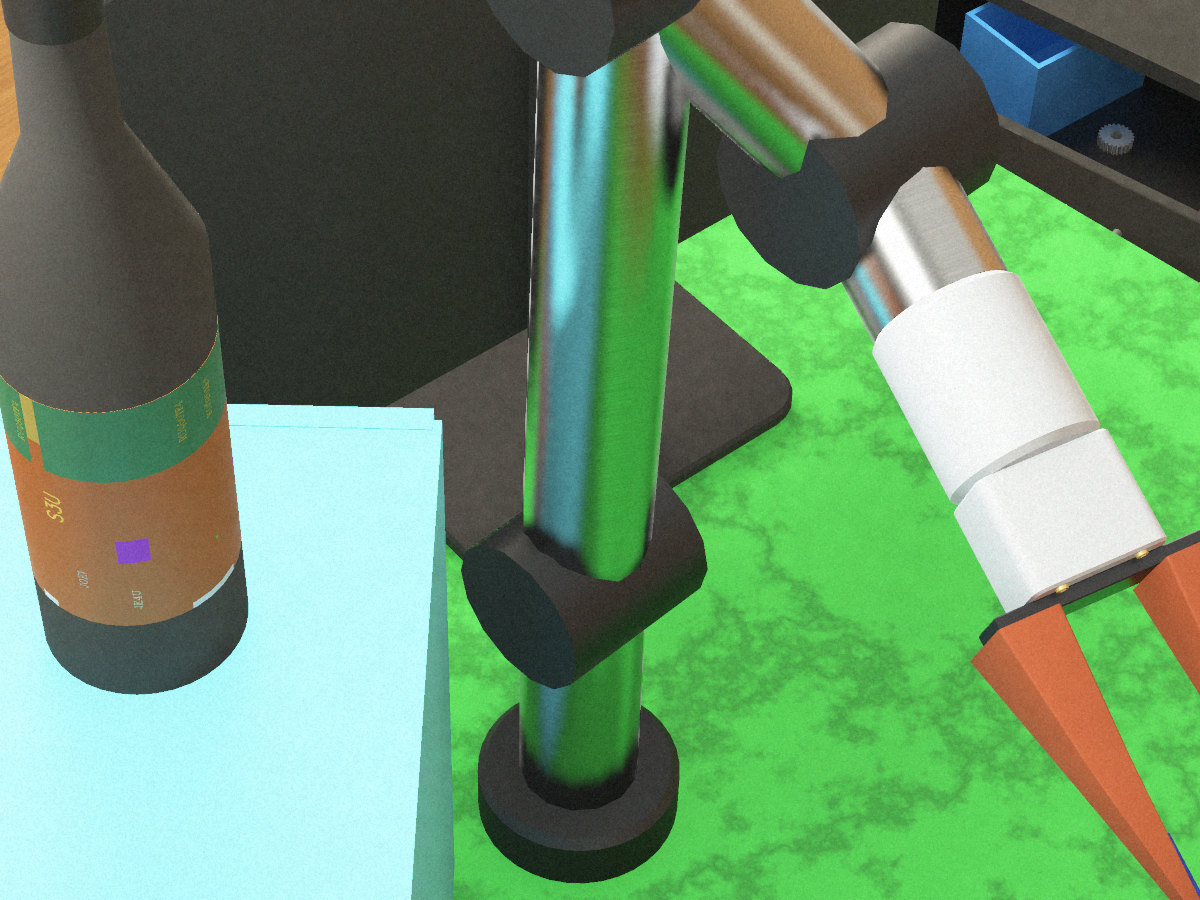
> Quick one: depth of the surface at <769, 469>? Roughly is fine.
1.5m.
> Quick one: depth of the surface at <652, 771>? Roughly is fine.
1.4m.
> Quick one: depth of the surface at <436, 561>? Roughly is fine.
1.1m.
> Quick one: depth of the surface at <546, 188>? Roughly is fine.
1.1m.
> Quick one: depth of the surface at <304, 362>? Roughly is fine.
1.4m.
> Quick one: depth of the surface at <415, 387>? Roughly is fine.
1.5m.
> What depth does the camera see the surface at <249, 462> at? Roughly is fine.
1.1m.
